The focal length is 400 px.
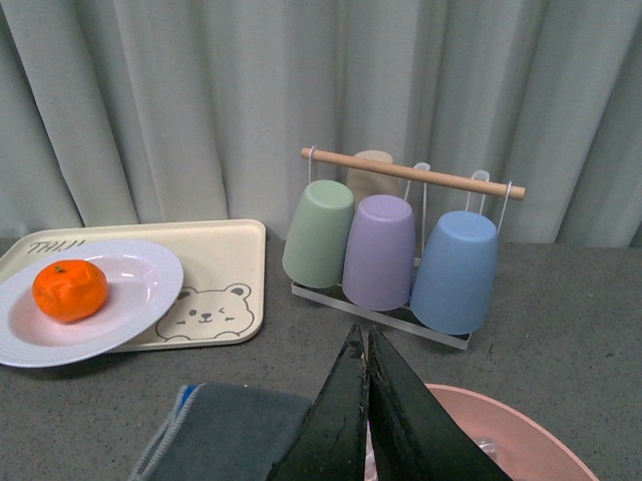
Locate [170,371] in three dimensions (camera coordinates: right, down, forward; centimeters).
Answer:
(-16.2, 13.5, 42.6)

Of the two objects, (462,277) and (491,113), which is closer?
(462,277)

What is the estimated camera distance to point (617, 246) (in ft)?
2.099

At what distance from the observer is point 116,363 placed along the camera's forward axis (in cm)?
43.6

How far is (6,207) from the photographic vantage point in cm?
62.3

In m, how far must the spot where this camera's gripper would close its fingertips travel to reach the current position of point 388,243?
0.289

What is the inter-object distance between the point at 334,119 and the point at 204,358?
35.9cm

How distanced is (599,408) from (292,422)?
0.300 metres

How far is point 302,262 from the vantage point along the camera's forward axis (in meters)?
0.446

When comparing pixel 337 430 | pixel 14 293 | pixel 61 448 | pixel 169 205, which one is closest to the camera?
pixel 337 430

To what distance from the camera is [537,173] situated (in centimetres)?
60.6

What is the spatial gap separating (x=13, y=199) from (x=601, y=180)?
90.7 cm

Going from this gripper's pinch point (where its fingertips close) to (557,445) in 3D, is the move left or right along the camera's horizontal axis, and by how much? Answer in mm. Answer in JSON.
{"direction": "right", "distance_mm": 138}

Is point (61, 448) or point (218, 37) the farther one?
point (218, 37)

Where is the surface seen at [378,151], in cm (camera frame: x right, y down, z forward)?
(7.9, -12.9, 55.2)

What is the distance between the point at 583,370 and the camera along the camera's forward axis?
0.426 metres

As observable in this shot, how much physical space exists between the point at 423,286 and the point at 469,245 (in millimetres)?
67

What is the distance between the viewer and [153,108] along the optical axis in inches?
20.89

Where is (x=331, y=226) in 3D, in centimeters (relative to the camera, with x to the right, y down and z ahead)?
(1.0, -1.9, 41.3)

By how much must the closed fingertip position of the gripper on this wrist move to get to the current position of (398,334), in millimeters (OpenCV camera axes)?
(84, 83, 372)

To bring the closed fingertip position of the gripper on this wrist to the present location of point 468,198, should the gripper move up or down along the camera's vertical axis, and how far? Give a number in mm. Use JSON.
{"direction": "up", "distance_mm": 75}

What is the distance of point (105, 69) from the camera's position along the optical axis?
0.527 meters

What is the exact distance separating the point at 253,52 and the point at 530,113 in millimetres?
401

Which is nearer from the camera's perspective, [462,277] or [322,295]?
[462,277]

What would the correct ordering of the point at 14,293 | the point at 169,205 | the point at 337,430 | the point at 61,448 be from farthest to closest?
the point at 169,205 → the point at 14,293 → the point at 61,448 → the point at 337,430

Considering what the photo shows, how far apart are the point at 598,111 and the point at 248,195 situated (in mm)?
507

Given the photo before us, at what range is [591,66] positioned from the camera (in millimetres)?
505
